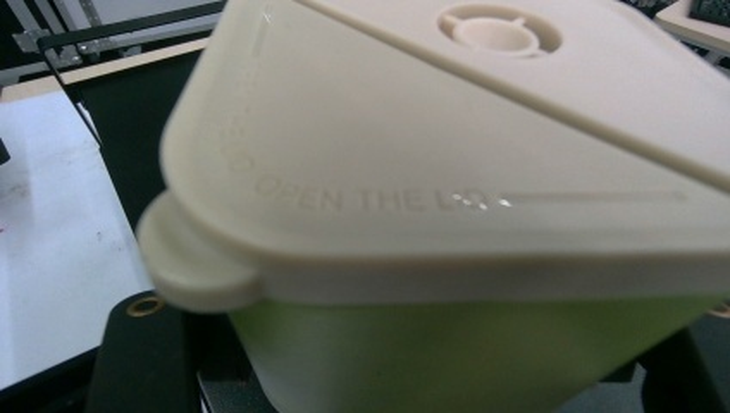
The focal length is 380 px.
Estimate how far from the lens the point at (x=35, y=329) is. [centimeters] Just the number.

28.9

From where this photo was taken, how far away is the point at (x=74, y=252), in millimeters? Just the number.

335

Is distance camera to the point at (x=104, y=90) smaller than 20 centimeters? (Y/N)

N

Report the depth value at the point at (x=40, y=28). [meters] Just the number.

1.451

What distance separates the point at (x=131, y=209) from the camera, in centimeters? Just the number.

18.8

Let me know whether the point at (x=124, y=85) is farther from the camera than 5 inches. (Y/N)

Y

